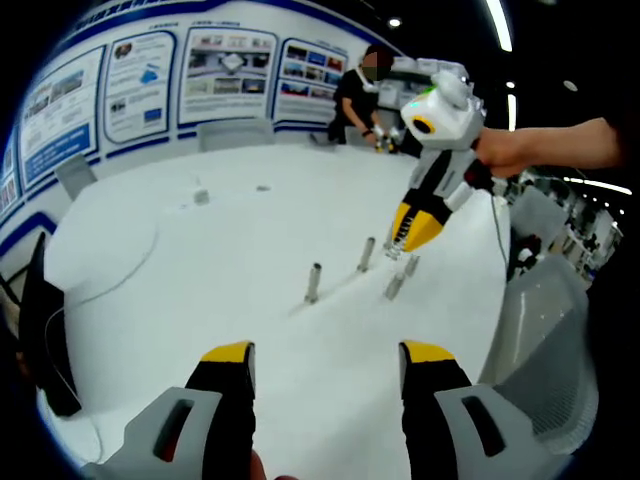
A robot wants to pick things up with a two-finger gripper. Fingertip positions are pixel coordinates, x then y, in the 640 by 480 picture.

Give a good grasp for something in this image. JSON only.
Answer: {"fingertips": [[402, 256], [423, 268]]}

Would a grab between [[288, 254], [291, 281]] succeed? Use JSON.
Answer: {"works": false, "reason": "misses"}

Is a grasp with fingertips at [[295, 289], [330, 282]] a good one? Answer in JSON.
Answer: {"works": true}

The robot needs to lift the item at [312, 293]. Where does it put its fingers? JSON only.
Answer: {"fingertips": [[304, 269], [324, 302]]}

